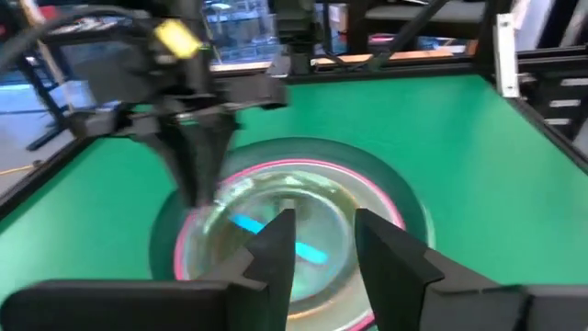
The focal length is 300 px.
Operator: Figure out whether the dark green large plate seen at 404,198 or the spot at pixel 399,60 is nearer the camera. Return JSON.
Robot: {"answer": "dark green large plate seen at 404,198"}
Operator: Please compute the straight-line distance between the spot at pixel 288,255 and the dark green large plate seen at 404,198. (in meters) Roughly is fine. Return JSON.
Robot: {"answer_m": 0.24}
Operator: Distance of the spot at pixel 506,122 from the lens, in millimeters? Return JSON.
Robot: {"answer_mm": 439}
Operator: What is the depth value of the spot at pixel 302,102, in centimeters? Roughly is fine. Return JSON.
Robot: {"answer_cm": 55}
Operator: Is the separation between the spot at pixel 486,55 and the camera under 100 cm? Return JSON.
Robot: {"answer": true}
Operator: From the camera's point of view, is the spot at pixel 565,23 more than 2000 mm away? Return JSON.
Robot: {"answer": false}
